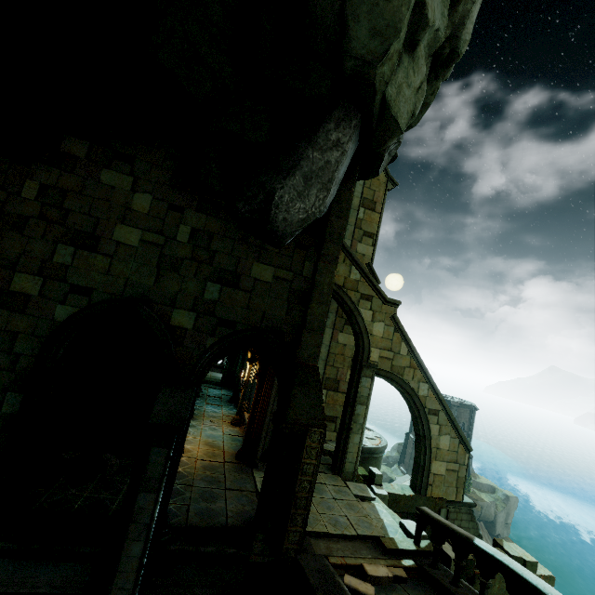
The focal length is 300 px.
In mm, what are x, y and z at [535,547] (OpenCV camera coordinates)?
(40321, 42373, 50500)

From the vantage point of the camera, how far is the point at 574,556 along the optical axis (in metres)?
51.1

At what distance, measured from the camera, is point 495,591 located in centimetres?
855

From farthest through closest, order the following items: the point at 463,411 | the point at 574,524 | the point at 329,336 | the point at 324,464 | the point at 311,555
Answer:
the point at 574,524 > the point at 463,411 > the point at 329,336 > the point at 324,464 > the point at 311,555

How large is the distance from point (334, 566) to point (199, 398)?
524 inches

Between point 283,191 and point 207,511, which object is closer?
point 283,191

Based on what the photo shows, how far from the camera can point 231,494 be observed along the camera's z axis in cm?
907

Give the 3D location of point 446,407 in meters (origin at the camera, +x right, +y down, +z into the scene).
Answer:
(6.64, 4.90, 13.24)

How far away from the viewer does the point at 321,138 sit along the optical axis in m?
7.02

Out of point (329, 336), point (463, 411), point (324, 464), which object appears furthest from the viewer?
point (463, 411)

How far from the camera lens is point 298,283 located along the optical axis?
787 centimetres

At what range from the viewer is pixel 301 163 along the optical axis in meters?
6.96

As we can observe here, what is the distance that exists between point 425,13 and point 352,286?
27.5 feet

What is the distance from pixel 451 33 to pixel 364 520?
16882 mm

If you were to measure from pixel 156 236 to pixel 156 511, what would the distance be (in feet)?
19.8

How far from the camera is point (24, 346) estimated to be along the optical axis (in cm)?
625

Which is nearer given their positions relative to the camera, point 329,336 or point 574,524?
point 329,336

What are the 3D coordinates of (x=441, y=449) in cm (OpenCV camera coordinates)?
(634, 671, 1312)

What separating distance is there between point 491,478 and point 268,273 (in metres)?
96.0

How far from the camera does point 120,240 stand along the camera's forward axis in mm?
6852

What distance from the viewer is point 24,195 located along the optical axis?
6.43 metres

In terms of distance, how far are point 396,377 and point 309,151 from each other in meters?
9.91

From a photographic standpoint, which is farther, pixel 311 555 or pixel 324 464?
pixel 324 464
